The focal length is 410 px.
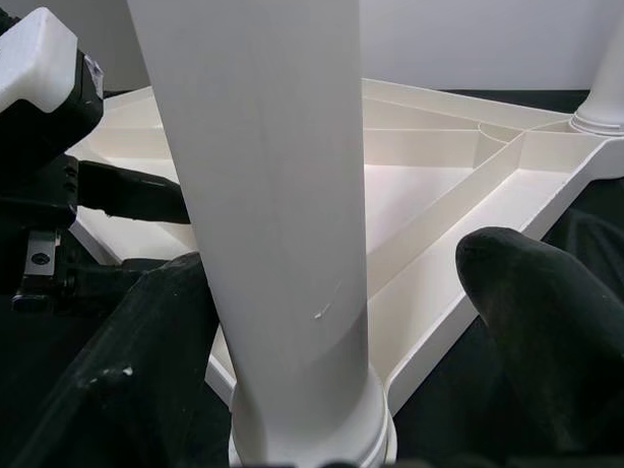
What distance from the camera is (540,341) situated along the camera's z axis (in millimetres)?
70

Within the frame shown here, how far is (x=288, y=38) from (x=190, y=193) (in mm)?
30

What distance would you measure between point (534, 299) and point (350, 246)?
0.034 m

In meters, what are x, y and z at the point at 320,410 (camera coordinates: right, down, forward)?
(0.002, 0.038, 0.088)

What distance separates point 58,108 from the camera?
0.398 feet

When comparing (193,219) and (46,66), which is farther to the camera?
(46,66)

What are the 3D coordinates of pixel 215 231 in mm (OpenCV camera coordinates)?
(-16, 0, 71)

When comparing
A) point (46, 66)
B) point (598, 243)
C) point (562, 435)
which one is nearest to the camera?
point (562, 435)

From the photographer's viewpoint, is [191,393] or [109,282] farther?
[109,282]

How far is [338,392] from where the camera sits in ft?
0.293

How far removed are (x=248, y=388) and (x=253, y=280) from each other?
3.1 centimetres

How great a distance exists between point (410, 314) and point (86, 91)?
0.537ft

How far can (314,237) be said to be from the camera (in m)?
0.071

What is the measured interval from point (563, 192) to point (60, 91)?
260mm

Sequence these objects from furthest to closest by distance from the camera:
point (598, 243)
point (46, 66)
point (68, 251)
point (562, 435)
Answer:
1. point (598, 243)
2. point (68, 251)
3. point (46, 66)
4. point (562, 435)

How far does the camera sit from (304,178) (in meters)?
0.065

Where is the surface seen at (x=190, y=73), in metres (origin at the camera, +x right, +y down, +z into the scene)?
(-0.018, -0.023, 0.060)

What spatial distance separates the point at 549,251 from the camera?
0.247 feet

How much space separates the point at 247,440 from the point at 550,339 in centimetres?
7.0

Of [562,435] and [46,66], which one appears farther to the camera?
[46,66]

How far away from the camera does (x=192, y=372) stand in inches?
2.88

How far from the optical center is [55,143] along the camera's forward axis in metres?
0.131

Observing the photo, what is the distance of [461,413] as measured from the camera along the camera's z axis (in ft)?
0.513
